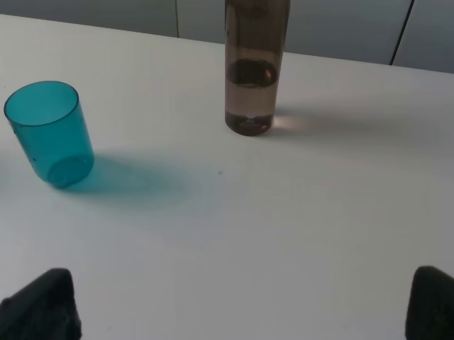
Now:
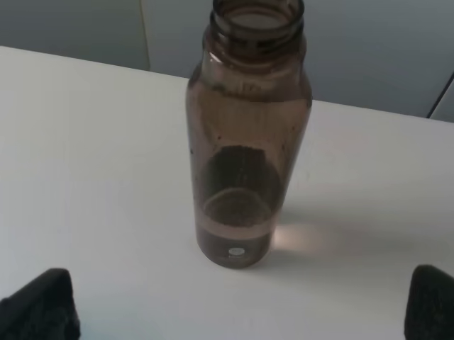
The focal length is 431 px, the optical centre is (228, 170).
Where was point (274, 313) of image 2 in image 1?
[276, 155]
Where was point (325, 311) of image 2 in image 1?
[308, 154]
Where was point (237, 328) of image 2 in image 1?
[253, 161]
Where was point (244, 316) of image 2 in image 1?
[257, 156]
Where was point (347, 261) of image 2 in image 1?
[323, 132]
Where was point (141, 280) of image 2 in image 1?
[190, 141]
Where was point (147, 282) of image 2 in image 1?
[194, 141]
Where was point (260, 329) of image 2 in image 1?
[267, 162]
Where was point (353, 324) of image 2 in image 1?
[326, 160]
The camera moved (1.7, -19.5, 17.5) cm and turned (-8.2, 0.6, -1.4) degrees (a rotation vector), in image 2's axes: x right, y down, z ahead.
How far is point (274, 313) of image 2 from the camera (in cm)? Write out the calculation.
In image 1: (276, 155)
Lens distortion: small
With the camera's turn undone = (276, 155) rotated by (8.2, -0.6, 1.4) degrees = (273, 94)
Parallax in y = 94 - 313 = -219 px
Pixels from centre = 94 - 170 = -76 px
Depth = (focal length × move down - pixels from centre × move ahead) / parallax = (431 × (-19.5) - (-76) × 17.5) / (-219) = (-8404.5 - (-1330)) / (-219) = -7074.5 / (-219) = 32.3 cm
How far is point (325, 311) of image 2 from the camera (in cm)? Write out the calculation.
In image 1: (308, 154)
Lens distortion: small
With the camera's turn undone = (308, 154) rotated by (8.2, -0.6, 1.4) degrees = (306, 94)
Parallax in y = 94 - 311 = -217 px
Pixels from centre = 94 - 170 = -76 px
Depth = (focal length × move down - pixels from centre × move ahead) / parallax = (431 × (-19.5) - (-76) × 17.5) / (-217) = (-8404.5 - (-1330)) / (-217) = -7074.5 / (-217) = 32.6 cm
